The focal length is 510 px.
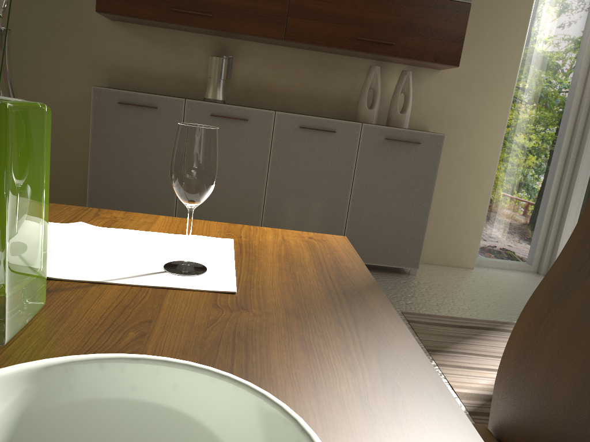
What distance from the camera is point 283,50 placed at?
3561 mm

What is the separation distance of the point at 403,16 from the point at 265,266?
281cm

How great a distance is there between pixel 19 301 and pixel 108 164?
2948mm

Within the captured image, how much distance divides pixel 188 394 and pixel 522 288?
152 inches

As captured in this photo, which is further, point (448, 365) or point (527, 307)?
point (448, 365)

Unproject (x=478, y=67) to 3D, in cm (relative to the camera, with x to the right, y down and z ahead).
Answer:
(133, -111, 369)

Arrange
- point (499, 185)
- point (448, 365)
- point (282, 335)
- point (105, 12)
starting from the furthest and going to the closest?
point (499, 185), point (105, 12), point (448, 365), point (282, 335)

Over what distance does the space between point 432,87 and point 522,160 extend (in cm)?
98

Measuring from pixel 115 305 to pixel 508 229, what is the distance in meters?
3.98

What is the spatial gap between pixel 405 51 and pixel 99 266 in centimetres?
295

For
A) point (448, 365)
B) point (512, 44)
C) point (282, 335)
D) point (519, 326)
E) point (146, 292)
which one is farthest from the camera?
point (512, 44)

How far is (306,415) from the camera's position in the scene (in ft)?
1.60

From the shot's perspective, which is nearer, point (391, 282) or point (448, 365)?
point (448, 365)

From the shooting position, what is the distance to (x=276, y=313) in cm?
71

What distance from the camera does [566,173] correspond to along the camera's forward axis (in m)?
3.99

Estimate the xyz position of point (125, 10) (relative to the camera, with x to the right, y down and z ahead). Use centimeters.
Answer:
(-103, -128, 311)

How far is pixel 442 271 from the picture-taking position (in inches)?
153

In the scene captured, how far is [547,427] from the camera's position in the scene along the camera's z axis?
89 cm

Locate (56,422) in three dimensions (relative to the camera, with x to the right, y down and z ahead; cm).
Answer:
(-15, 12, 31)

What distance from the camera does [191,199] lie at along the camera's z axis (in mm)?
781

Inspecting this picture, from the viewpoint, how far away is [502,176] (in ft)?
13.2

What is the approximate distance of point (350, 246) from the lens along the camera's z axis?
113 cm

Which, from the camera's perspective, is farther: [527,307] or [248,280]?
[527,307]
